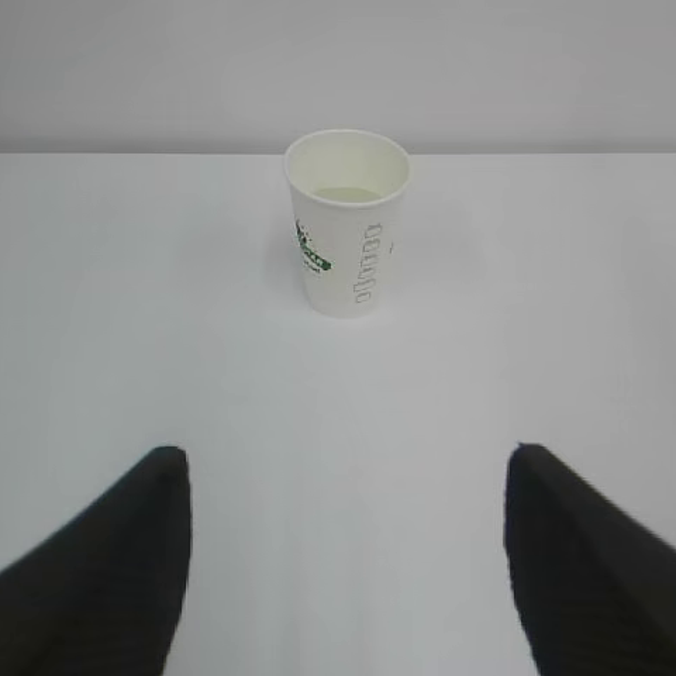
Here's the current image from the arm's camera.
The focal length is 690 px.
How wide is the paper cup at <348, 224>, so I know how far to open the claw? 7.1 cm
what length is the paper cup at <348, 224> 12.9 cm
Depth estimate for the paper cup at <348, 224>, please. 43.6 cm
